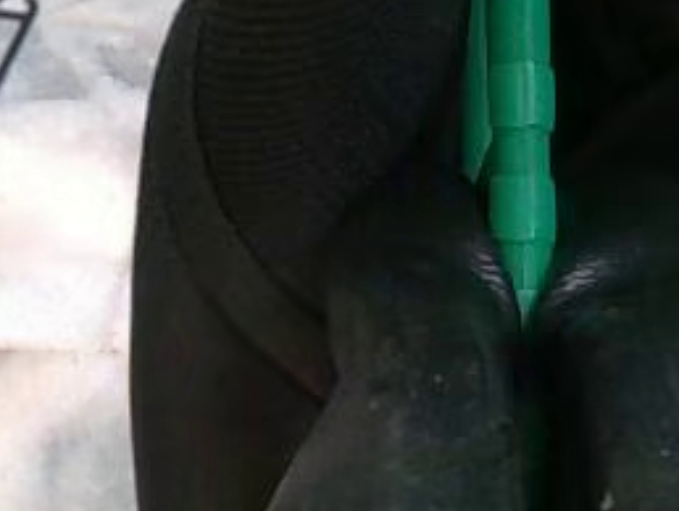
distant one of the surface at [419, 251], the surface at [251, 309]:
The surface at [251, 309]
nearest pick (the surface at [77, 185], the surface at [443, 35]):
The surface at [443, 35]
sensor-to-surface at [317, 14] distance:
8.9 cm
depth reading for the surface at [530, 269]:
8.4 cm
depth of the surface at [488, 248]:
8.4 cm
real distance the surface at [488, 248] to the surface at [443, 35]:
2.0 cm
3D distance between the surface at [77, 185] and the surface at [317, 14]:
88.7 cm
